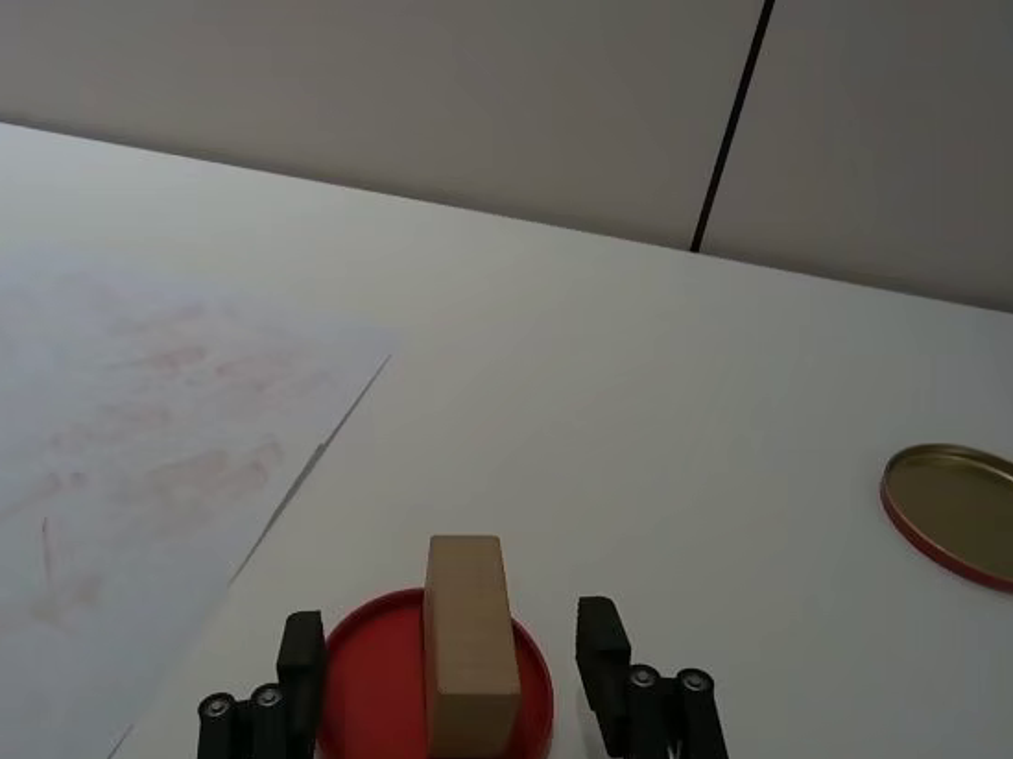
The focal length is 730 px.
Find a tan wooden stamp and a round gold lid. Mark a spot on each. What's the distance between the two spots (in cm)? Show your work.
Tan wooden stamp: pixel (467, 638), depth: about 17.5 cm
Round gold lid: pixel (954, 512), depth: about 25.5 cm
Gap in the image plane: about 17.8 cm
Depth gap = 25.5 - 17.5 = 8.0 cm
Distance = sqrt(gap in the image plane^2 + depth gap^2) = sqrt(17.8^2 + 8.0^2) = 19.5 cm
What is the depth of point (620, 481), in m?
0.268
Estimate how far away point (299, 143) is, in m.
0.433
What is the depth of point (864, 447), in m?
0.283
